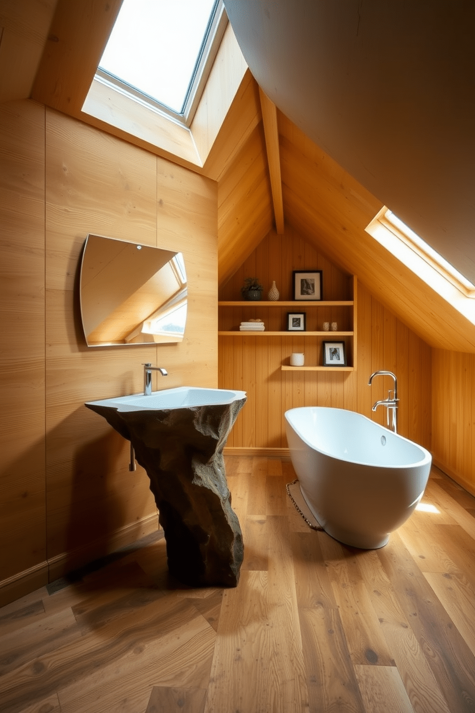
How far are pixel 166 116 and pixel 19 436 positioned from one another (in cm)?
199

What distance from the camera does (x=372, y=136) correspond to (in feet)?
4.98

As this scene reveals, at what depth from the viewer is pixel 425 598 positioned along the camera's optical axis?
6.12 feet

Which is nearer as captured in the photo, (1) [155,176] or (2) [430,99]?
(2) [430,99]

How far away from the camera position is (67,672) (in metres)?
1.44

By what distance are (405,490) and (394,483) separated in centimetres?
7

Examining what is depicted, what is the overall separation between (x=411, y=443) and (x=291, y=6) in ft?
7.31

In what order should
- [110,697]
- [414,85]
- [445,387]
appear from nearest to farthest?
1. [414,85]
2. [110,697]
3. [445,387]

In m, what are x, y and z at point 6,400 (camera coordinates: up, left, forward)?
(-0.19, 1.01, 1.81)

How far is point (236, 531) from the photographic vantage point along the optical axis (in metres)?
2.04

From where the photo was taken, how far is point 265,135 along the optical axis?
256cm

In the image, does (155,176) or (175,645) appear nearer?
(175,645)

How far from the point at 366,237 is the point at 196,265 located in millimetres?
1210

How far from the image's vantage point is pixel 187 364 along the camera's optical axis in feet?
9.04

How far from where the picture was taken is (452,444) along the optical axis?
3.58 meters

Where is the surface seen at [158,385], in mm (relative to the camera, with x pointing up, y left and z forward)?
(-182, 489, 2551)

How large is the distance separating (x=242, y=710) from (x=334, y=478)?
1160 mm

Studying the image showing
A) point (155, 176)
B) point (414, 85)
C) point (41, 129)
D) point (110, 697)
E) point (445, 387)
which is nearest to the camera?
point (414, 85)

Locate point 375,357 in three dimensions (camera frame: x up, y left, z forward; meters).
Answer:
(-0.01, -1.39, 4.17)

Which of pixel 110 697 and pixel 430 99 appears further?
pixel 110 697

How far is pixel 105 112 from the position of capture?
6.96 ft

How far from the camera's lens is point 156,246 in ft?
8.18

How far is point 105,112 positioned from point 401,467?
7.59 ft
